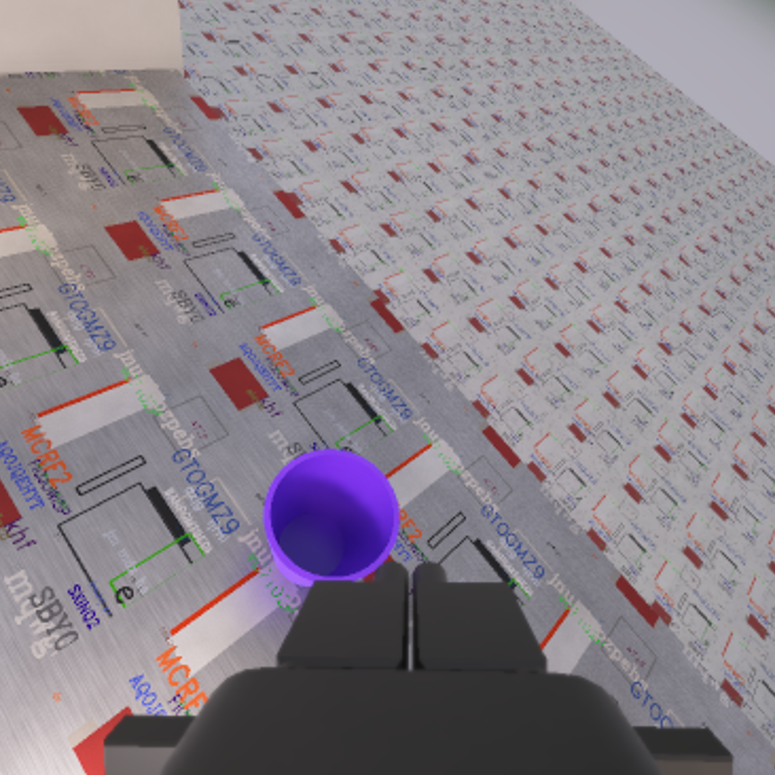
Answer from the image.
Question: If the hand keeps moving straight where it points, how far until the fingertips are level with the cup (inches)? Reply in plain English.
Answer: Something like 6.2 in.

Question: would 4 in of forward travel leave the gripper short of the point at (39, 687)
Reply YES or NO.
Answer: NO

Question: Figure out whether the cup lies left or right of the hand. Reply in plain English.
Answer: That's left.

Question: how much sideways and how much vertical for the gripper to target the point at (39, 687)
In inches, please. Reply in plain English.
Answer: I'd say 6.9 in to the left and 3.3 in down.

